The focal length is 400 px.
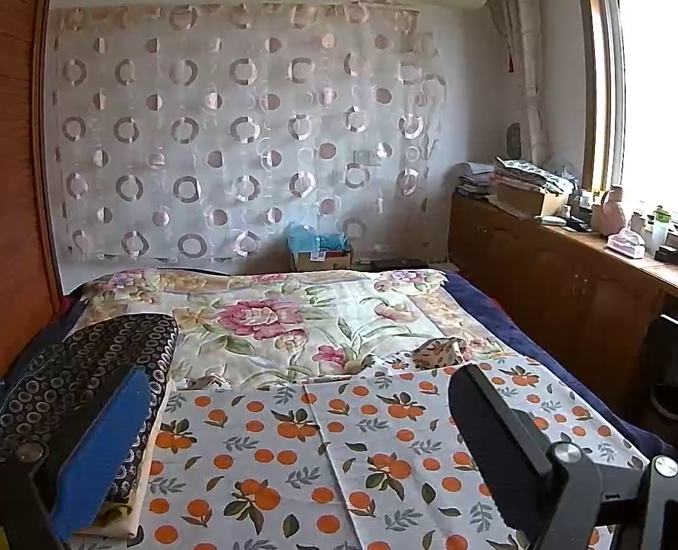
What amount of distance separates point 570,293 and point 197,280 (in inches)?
60.75

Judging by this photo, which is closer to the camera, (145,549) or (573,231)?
(145,549)

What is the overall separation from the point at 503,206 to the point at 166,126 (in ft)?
5.942

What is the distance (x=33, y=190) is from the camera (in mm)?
922

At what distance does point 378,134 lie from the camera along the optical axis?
2122 millimetres

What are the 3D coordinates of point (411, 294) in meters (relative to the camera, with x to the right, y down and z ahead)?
(0.264, 0.071, 1.438)

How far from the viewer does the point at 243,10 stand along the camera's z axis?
5.641 feet

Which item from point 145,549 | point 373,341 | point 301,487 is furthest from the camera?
point 373,341

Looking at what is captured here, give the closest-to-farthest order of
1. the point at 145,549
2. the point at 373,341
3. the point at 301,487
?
the point at 145,549 → the point at 301,487 → the point at 373,341

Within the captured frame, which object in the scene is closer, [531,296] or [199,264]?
[531,296]

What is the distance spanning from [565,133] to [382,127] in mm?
1061

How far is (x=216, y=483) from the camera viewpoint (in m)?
0.323

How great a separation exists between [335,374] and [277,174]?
4.606 feet

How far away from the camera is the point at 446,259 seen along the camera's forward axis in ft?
8.082

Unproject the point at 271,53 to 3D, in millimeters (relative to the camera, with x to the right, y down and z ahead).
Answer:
(-332, -1164, 1840)

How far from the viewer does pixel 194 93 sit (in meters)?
1.809

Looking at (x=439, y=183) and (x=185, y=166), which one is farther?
(x=439, y=183)

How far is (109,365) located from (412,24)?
7.573 ft

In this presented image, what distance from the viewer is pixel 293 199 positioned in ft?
7.006

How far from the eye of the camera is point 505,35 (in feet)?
6.472

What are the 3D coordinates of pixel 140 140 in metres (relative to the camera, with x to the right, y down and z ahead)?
(-1.032, -0.709, 1.816)

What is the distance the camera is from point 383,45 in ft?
6.429

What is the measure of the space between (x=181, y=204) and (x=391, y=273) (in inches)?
46.36
